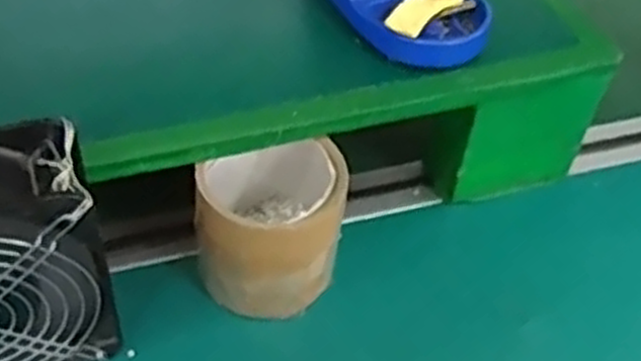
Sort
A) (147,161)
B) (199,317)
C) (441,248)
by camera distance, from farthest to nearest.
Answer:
(441,248)
(199,317)
(147,161)

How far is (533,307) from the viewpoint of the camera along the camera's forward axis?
0.506 m

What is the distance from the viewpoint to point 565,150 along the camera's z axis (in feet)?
1.854

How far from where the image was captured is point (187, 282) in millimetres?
499

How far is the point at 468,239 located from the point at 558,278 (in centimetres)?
6.1

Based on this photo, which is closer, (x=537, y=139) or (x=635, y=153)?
(x=537, y=139)

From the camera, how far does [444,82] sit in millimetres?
482

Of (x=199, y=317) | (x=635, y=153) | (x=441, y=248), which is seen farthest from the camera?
(x=635, y=153)

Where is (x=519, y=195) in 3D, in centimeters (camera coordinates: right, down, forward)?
(13.7, 1.1, 56.6)

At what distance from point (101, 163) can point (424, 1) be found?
0.219 meters

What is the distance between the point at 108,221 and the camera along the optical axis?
513mm

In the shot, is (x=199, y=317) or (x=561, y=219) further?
(x=561, y=219)

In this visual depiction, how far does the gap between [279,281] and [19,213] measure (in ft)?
0.524

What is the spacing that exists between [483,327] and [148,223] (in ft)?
0.724

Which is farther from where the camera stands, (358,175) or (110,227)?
(358,175)

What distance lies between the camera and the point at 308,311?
1.613 ft

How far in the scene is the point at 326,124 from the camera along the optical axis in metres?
0.452

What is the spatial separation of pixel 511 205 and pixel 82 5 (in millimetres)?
316

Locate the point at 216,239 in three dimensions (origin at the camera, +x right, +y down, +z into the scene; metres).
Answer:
(-0.058, 0.033, 0.444)

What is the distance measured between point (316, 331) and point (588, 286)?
0.175 metres

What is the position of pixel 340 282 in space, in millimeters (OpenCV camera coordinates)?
(12, 64, 505)

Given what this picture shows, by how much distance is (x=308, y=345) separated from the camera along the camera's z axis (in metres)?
0.480

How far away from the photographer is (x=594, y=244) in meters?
0.537
